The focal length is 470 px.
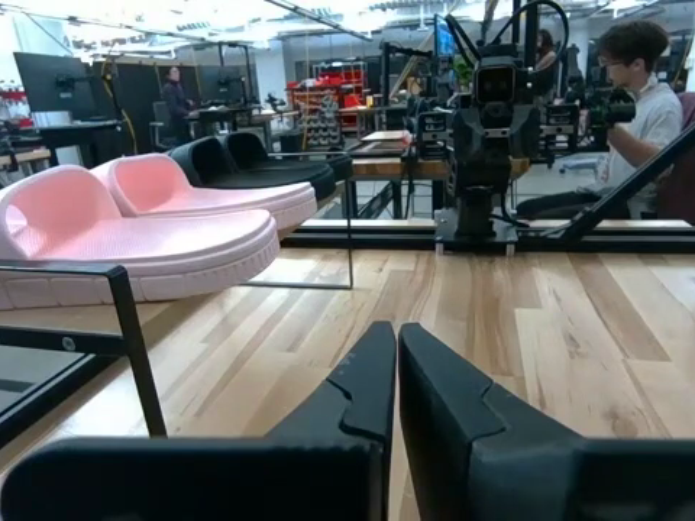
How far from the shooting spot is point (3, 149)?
11.222 feet

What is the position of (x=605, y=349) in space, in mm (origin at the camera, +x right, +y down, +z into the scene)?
(254, 87, 451)

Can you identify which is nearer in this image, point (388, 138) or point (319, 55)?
point (388, 138)

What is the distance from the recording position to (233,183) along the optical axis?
1.475 ft

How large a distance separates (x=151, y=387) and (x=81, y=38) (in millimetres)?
5051

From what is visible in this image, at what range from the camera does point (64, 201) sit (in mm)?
294

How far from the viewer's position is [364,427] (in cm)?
6.1

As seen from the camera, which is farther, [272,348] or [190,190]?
[272,348]

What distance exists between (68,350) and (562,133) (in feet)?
1.685

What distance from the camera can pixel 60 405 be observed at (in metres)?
0.426

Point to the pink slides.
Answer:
[81, 230]

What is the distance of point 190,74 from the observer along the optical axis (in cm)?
468.7

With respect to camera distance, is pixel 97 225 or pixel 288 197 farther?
pixel 288 197

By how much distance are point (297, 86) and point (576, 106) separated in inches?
173.96

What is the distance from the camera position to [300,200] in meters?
0.355

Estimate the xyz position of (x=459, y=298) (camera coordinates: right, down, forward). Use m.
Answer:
(0.141, 0.048, 0.586)

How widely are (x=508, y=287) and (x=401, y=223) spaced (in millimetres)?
305

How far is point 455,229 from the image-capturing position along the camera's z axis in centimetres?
77.4
